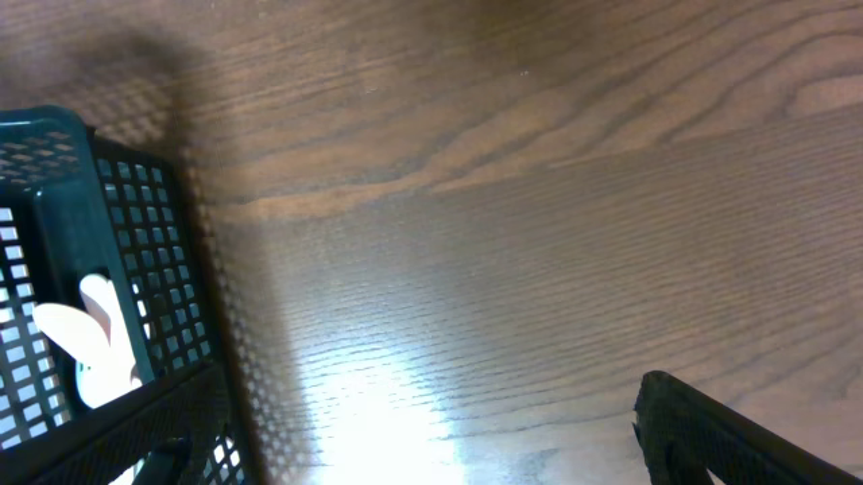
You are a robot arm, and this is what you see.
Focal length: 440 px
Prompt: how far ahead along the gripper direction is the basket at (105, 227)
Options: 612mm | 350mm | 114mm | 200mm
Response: 114mm

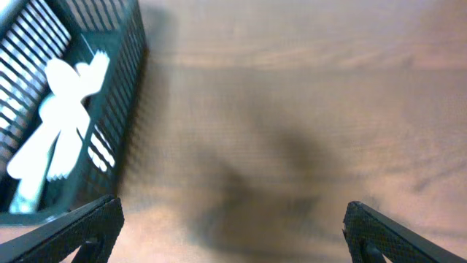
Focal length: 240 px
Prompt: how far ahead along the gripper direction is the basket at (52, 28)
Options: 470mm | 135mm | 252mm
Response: 252mm

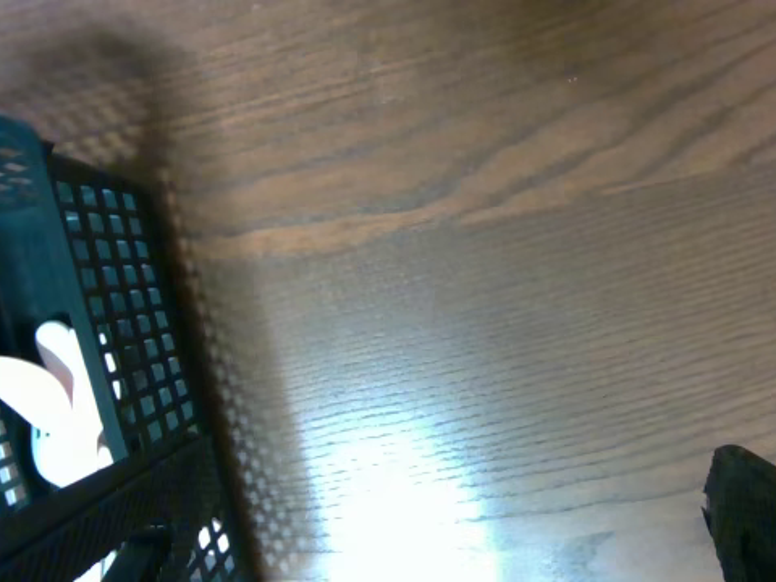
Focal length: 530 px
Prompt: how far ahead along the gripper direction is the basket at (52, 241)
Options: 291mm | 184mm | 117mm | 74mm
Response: 117mm

